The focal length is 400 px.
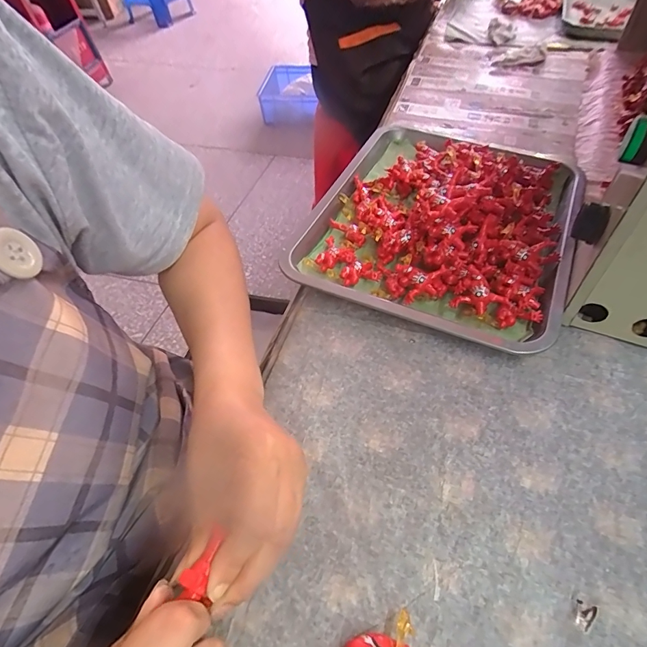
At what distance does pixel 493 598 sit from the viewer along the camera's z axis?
0.718 feet

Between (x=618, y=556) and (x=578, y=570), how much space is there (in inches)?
1.13

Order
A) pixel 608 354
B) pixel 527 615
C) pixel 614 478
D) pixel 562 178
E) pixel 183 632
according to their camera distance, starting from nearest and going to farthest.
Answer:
1. pixel 183 632
2. pixel 527 615
3. pixel 614 478
4. pixel 608 354
5. pixel 562 178

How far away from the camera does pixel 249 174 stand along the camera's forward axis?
192.8 cm

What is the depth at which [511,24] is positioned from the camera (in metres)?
0.797

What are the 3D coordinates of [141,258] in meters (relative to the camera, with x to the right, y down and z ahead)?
(-0.127, -0.044, 0.298)

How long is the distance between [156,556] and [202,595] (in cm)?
16.7

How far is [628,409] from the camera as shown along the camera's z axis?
28.3cm

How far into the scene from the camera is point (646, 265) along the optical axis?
0.277 metres

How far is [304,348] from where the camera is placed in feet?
1.140

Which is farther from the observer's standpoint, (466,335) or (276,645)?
(466,335)

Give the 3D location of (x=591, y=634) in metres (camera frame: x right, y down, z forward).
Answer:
(0.155, 0.179, 0.201)

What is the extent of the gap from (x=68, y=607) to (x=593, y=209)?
0.488 metres

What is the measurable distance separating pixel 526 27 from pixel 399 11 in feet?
0.878

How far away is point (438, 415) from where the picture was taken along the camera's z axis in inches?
11.71

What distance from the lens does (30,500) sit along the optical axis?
211 millimetres

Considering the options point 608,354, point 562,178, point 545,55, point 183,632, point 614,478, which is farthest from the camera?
point 545,55

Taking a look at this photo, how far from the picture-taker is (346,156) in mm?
1260

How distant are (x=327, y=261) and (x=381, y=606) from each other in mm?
287

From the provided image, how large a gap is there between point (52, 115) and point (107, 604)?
334mm

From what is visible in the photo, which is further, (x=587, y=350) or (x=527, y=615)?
(x=587, y=350)

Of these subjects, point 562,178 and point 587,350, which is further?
point 562,178

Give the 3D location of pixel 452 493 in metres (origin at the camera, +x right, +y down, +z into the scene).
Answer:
(0.090, 0.118, 0.259)
